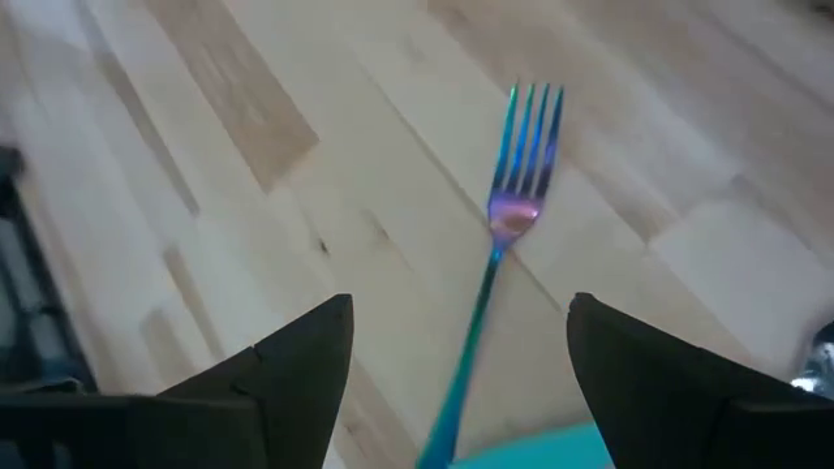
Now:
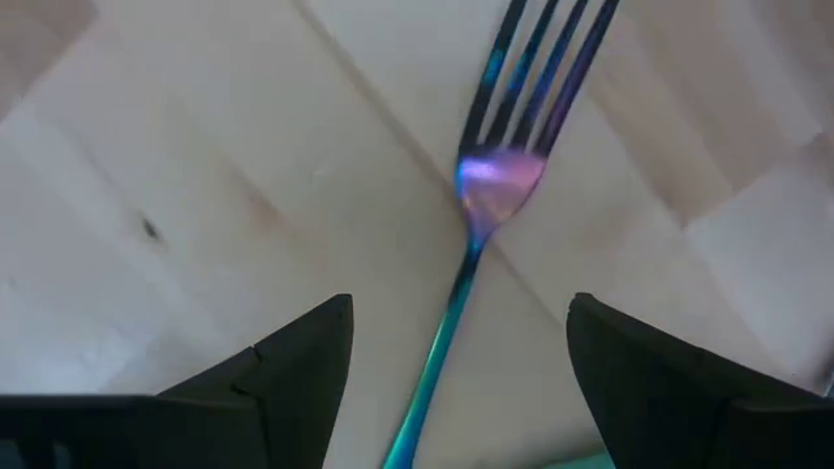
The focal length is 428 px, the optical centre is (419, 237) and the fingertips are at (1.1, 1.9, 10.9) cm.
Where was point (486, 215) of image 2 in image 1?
[505, 234]
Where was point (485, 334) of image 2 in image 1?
[504, 318]
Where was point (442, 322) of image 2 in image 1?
[474, 309]
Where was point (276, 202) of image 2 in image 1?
[387, 231]
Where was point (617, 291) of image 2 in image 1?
[605, 287]
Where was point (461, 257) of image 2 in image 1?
[489, 262]
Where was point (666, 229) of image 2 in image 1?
[634, 244]
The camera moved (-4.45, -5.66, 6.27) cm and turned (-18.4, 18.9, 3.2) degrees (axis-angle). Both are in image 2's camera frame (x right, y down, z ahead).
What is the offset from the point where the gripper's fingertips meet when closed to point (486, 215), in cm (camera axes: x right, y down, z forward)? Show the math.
In image 1: (505, 234)
Lens distortion: small
With the camera's turn undone = (505, 234) rotated by (18.4, -18.9, -3.2) degrees = (358, 90)
Disparity in x = 358 - 486 = -128 px
Pixels from centre = 358 - 419 = -61 px
Depth = (focal length × move right - pixels from centre × move ahead) / disparity = (428 × (-4.45) - (-61) × 6.27) / (-128) = (-1904.6 - (-382.47)) / (-128) = -1522.13 / (-128) = 11.9 cm
Right of the camera = (x - centre x) × depth / focal length = (486 - 419) × 11.9 / 428 = 1.9 cm
Down from the camera = (y - centre y) × depth / focal length = (215 - 237) × 11.9 / 428 = -0.6 cm
Offset = (right, down, depth) - fingertips = (1.9, -0.6, 11.9) - (1.1, 1.9, 10.9) = (0.8, -2.5, 1.0) cm
Is that point where the fingertips would close? no
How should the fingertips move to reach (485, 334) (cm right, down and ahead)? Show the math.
In image 1: (504, 318)
Lens distortion: small
With the camera's turn undone = (504, 318) rotated by (18.4, -18.9, -3.2) degrees = (361, 177)
Disparity in y = 177 - 334 = -157 px
Pixels from centre = 177 - 237 = -60 px
Depth = (focal length × move down - pixels from centre × move ahead) / disparity = (428 × (-5.66) - (-60) × 6.27) / (-157) = (-2422.48 - (-376.2)) / (-157) = -2046.28 / (-157) = 13.0 cm
Right of the camera = (x - centre x) × depth / focal length = (485 - 419) × 13.0 / 428 = 2.0 cm
Down from the camera = (y - centre y) × depth / focal length = (334 - 237) × 13.0 / 428 = 2.9 cm
Offset = (right, down, depth) - fingertips = (2.0, 2.9, 13.0) - (1.1, 1.9, 10.9) = (0.9, 1.0, 2.1) cm
Is that point where the fingertips would close? no
